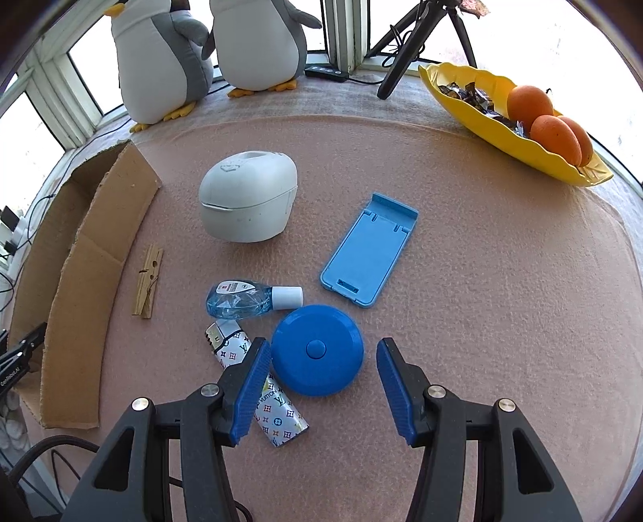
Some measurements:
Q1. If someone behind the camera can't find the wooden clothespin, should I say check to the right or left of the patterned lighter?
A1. Left.

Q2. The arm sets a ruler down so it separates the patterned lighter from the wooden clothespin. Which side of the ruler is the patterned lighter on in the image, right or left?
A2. Right.

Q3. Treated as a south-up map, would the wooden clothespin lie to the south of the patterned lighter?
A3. Yes.

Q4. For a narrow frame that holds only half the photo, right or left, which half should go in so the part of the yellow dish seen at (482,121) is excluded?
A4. Left.

